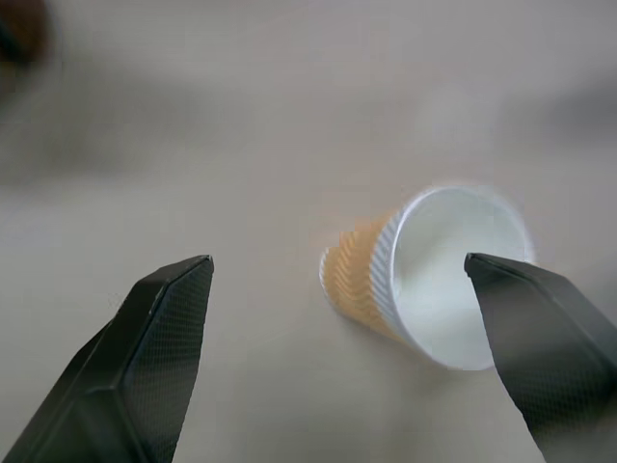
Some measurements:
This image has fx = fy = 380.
Input: How far does the spot at [543, 406] lie from the point of view of this shot?
Output: ~7.1 cm
Input: Estimate the camera's range to the spot at [538, 302].
Output: ~7.3 cm
Input: What's the straight distance from the spot at [87, 347] over to the spot at [244, 193]?
Output: ~14.6 cm
Input: Looking at this photo, is the spot at [244, 193] or the spot at [377, 276] farther from where the picture was taken?
Output: the spot at [244, 193]
Input: The spot at [87, 347] — depth?
Output: ~6.3 cm
Input: Checking: how far is the spot at [487, 213] from my camera right now?
Output: ~16.5 cm
